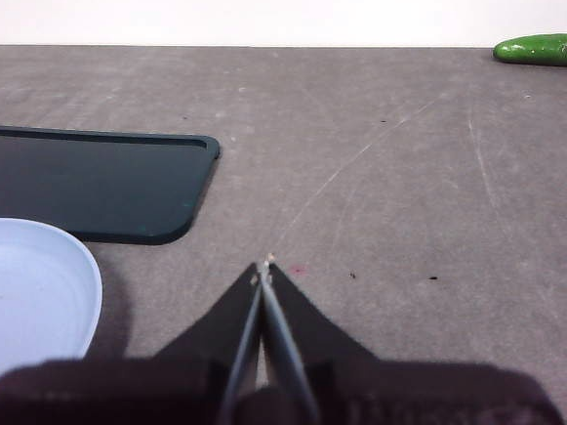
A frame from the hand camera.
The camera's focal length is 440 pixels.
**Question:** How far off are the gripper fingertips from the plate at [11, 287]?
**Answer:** about 9.4 in

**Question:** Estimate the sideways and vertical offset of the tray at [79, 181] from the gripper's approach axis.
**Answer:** 6.3 in left, 2.4 in down

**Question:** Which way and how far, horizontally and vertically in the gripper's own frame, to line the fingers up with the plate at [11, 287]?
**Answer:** 6.5 in left, 3.7 in down

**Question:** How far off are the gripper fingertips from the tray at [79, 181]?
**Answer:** about 12.3 in

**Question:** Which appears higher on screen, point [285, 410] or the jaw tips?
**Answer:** the jaw tips

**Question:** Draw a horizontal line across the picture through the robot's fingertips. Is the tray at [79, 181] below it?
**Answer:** no

